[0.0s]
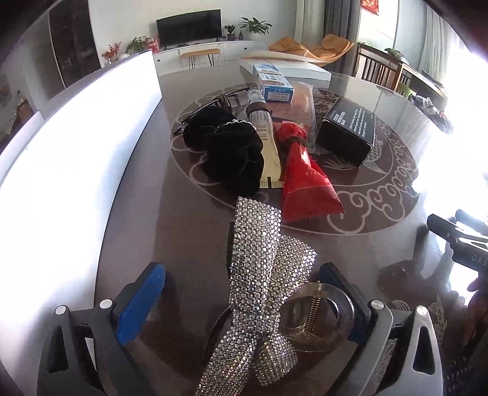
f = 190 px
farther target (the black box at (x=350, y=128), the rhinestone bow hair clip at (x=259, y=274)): black box
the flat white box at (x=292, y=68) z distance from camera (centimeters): 32.5
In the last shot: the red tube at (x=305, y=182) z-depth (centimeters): 12.8
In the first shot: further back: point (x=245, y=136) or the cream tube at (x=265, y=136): cream tube at (x=265, y=136)
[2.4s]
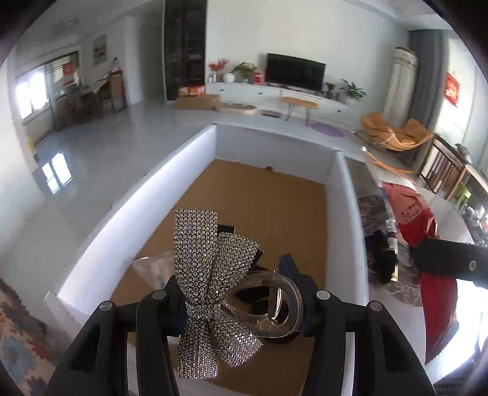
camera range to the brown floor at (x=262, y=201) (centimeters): 38.0
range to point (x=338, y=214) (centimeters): 27.9
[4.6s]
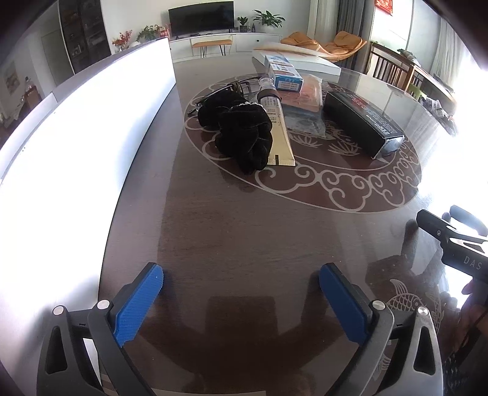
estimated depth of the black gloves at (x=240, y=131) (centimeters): 13.5
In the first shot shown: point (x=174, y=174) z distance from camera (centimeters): 16.4
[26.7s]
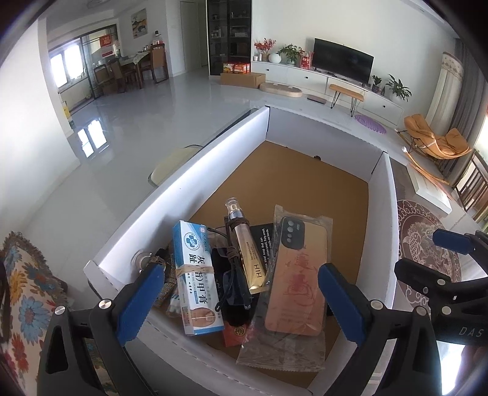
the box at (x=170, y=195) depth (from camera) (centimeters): 24.0
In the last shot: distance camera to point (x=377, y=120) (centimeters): 199.0
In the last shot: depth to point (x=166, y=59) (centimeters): 288.6
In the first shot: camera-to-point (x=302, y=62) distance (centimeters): 37.5
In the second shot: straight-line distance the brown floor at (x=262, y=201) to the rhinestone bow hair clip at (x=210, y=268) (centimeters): 30.8
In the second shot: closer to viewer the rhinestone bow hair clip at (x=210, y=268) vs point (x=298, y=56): rhinestone bow hair clip at (x=210, y=268)
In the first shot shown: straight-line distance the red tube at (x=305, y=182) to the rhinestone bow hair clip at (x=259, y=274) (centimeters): 8.8
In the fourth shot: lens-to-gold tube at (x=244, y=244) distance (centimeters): 21.0
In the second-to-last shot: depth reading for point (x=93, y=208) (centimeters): 10.6
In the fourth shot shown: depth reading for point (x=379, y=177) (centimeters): 30.7
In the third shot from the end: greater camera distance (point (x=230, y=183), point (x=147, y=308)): point (x=230, y=183)
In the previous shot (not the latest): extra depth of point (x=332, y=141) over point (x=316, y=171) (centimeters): 2.5
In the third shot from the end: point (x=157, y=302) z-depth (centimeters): 6.8
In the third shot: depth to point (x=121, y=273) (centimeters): 11.1
